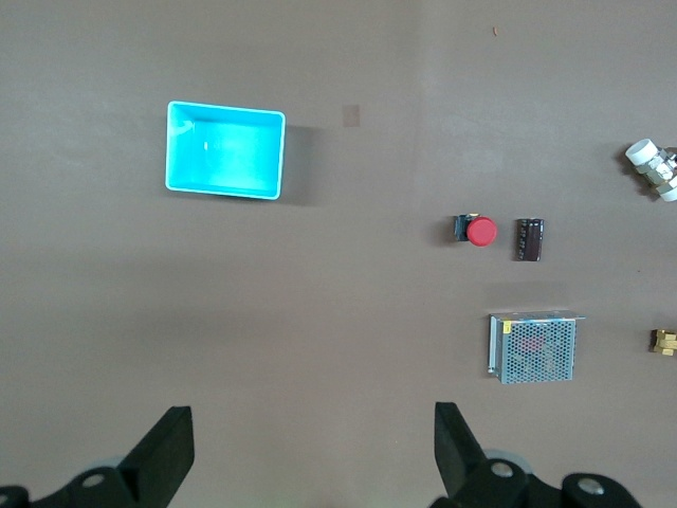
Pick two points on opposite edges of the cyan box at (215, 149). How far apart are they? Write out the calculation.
True size ≈ 15.1 cm
Edges: (167, 145), (282, 156)
Size in the image = √((282 − 167)² + (156 − 145)²) = 116 px
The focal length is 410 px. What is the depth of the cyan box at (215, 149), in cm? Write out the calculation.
Distance from the camera = focal length × true size / size in the image = 410 × 15.1 / 116 = 53.4 cm
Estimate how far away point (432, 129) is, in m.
0.584
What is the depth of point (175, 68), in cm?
55.8
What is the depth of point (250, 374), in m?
0.633
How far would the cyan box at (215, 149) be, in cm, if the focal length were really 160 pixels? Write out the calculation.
Distance from the camera = focal length × true size / size in the image = 160 × 15.1 / 116 = 20.8 cm
